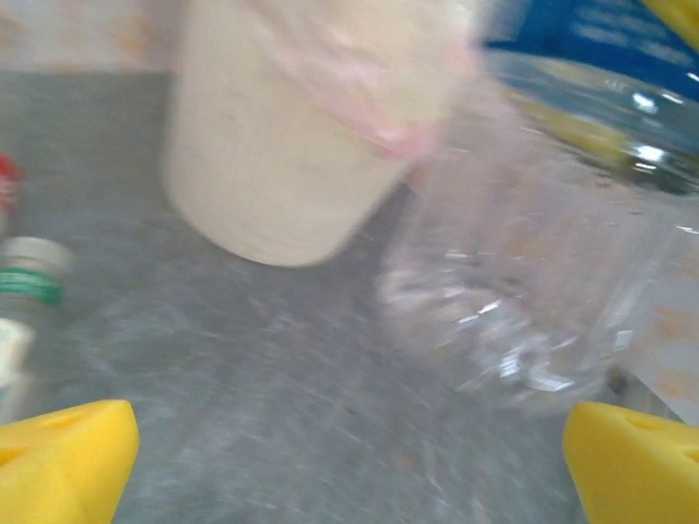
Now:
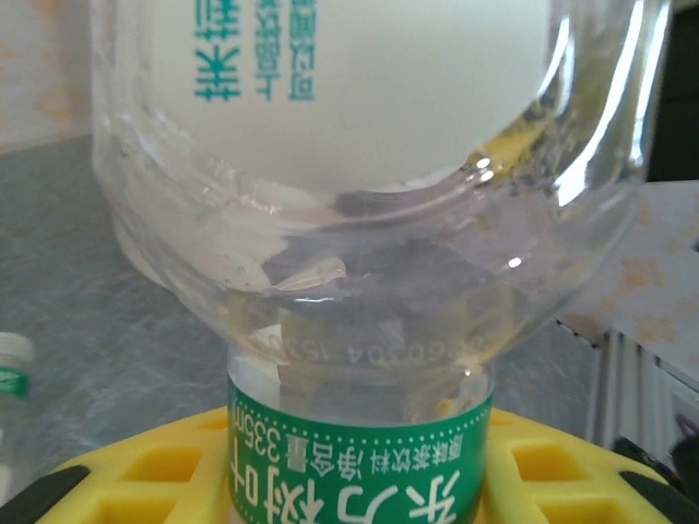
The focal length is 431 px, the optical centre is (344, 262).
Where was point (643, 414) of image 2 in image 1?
hidden
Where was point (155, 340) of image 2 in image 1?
[185, 283]
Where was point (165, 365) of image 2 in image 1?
[191, 310]
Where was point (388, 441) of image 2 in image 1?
moved
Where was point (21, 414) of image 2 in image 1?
[46, 325]
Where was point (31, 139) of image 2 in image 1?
[99, 65]
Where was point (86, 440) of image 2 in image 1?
[102, 365]
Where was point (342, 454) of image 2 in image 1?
moved
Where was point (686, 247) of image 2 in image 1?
out of view
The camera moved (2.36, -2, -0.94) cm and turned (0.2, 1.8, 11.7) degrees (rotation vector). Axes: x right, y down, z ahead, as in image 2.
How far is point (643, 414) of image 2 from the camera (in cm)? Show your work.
In image 1: hidden, so can't triangulate
Estimated depth: about 53.7 cm
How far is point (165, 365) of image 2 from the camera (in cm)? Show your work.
In image 1: (191, 310)
Lens distortion: small
Without the rotation = (191, 310) rotated by (-0.2, -1.8, -11.7) degrees = (189, 344)
Parallax in x = 189 - 165 = 24 px
Pixels from centre = 189 - 344 = -155 px
Depth = (focal length * move right - pixels from centre * move ahead) / parallax = (431 * 2.36 - (-155) * (-0.94)) / 24 = (1017.16 - 145.7) / 24 = 871.46 / 24 = 36.3 cm
